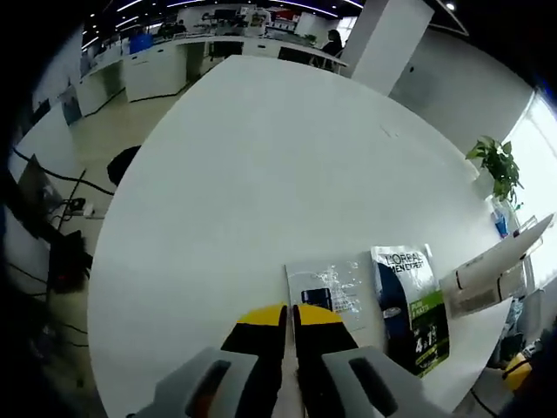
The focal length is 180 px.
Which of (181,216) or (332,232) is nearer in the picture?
(181,216)

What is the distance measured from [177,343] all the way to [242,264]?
0.259ft

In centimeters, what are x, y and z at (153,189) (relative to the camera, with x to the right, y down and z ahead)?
(-12.8, -3.0, 14.2)

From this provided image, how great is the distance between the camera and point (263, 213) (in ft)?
0.516

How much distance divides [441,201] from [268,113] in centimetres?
36.3

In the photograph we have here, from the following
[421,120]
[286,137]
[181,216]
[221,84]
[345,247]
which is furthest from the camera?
[421,120]

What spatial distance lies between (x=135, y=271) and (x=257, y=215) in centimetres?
11.5

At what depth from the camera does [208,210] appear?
0.146 meters

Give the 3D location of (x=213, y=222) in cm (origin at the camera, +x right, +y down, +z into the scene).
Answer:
(-6.0, 0.2, 14.2)

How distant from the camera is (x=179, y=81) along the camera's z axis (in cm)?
150.7

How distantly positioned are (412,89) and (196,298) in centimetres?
343.6

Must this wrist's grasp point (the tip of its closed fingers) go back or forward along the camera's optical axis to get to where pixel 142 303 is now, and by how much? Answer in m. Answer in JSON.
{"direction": "back", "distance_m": 0.031}

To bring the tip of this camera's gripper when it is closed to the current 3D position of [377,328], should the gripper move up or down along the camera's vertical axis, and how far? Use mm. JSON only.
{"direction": "down", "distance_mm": 43}

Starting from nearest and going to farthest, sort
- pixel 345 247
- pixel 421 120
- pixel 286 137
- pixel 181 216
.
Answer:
pixel 181 216 < pixel 345 247 < pixel 286 137 < pixel 421 120

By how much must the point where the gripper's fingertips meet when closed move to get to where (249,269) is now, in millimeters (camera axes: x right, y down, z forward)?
(-25, -14, 6)

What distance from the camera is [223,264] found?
12.7 centimetres

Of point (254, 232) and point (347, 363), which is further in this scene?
point (254, 232)

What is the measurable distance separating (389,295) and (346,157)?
0.185 meters

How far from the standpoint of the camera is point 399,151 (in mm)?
311

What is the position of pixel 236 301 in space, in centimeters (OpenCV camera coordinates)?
(-3.5, 5.7, 11.6)

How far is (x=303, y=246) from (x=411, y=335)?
0.140 meters

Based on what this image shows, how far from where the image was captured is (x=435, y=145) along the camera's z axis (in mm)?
509

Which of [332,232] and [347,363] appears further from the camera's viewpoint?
[332,232]

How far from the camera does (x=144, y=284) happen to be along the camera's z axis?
101mm

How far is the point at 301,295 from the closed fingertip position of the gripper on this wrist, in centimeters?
1.4

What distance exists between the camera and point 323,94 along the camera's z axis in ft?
1.234

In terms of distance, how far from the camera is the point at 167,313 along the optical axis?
0.097 m
